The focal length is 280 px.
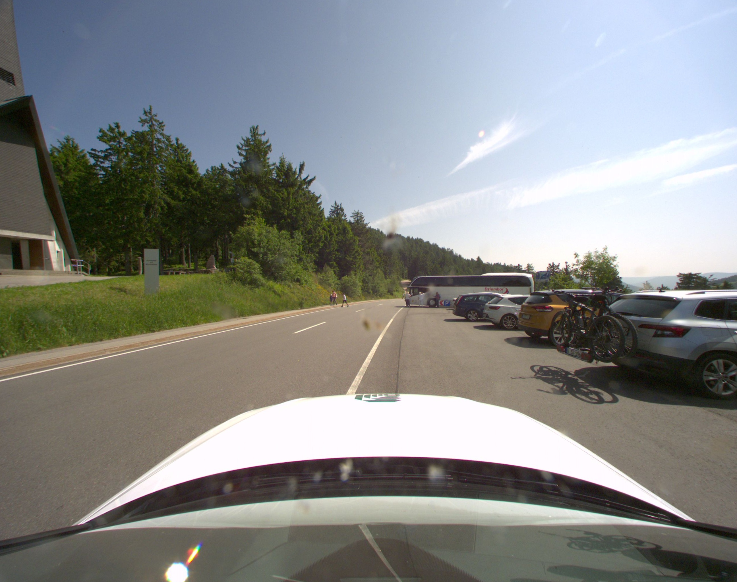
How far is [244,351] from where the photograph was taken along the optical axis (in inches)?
289

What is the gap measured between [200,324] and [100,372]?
30.1 feet

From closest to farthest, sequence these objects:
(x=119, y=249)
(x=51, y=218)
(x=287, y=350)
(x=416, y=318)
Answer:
(x=287, y=350) < (x=416, y=318) < (x=51, y=218) < (x=119, y=249)

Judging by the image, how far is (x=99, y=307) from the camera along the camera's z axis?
10.1 m

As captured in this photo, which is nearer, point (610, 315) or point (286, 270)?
point (610, 315)

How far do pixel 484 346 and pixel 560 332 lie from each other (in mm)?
2157

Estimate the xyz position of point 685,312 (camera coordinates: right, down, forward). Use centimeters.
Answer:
(476, 35, 422)

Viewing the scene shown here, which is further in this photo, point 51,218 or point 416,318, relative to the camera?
point 51,218

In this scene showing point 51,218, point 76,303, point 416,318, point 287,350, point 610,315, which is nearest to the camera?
point 610,315

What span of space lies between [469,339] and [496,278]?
2190 cm

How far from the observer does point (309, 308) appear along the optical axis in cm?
2600

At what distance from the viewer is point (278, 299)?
2413cm

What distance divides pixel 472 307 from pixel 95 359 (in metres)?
14.4

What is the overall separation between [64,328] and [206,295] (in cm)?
796

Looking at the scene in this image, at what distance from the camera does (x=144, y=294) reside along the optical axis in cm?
1292

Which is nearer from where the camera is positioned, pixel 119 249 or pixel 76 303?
pixel 76 303

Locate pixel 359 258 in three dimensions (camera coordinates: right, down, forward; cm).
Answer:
(-310, -671, 5996)

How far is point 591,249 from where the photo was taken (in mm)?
18359

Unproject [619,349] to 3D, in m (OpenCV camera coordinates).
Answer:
(3.65, 0.88, 4.09)

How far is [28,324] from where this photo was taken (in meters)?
7.93

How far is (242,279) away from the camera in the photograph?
2331cm

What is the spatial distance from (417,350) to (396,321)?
7290 mm

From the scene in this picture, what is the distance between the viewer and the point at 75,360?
21.9 ft
